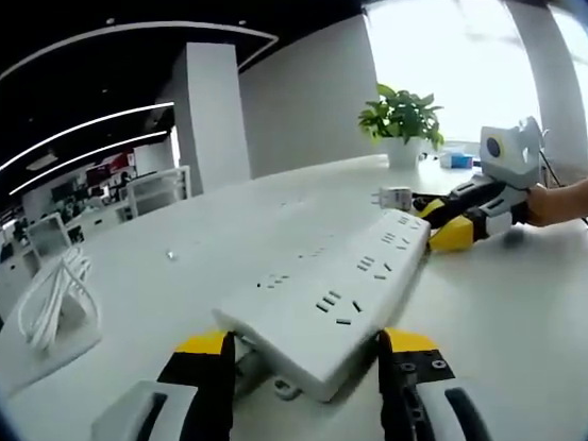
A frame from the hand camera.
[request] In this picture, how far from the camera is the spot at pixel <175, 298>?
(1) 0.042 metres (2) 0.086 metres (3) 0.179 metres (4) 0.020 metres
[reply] 3
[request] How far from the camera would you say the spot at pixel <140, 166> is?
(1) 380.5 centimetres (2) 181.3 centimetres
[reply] 1
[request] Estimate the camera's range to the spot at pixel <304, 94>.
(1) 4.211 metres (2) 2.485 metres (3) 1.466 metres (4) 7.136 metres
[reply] 2
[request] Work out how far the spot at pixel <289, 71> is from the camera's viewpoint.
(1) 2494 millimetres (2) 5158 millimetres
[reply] 1
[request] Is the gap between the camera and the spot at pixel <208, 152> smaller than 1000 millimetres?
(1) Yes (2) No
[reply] 2
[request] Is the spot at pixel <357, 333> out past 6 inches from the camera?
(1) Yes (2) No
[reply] 2
